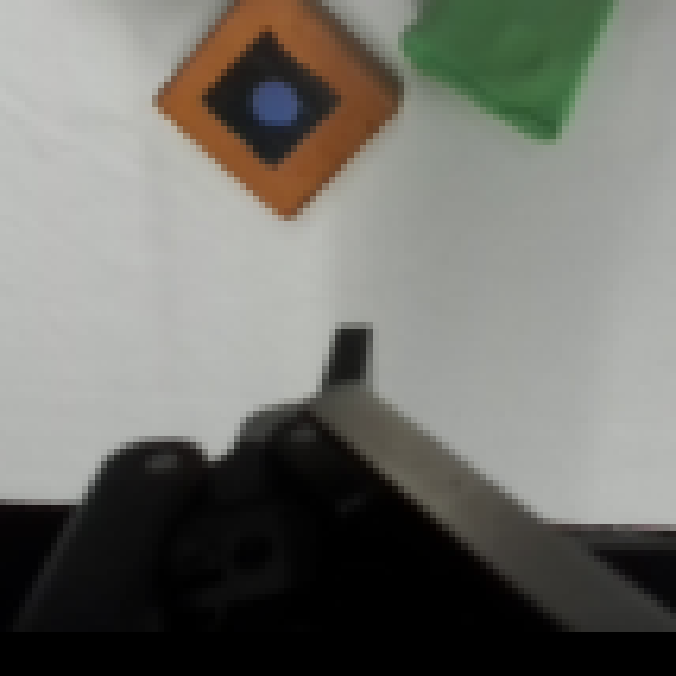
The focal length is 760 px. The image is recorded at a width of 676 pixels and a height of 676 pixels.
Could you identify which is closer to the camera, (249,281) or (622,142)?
(622,142)

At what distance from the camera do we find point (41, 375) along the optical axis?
514mm

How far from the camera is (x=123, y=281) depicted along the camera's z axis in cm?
47.4

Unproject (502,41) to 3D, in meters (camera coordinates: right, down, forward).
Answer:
(0.074, -0.135, 0.330)

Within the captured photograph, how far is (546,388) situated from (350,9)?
0.828ft

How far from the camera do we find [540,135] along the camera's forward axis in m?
0.333

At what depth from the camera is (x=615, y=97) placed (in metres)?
0.382

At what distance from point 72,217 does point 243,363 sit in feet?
0.432

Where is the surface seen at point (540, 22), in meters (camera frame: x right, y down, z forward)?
(0.093, -0.147, 0.333)

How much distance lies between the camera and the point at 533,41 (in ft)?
1.086

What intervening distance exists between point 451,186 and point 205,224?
14.4 cm

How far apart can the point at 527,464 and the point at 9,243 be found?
1.132 feet

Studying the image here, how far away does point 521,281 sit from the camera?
438mm

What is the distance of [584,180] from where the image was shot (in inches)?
15.94

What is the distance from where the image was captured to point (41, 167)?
0.447m

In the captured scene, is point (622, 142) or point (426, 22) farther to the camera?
point (622, 142)

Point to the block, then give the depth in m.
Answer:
(281, 91), 0.372 m

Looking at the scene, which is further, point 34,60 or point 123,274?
point 123,274
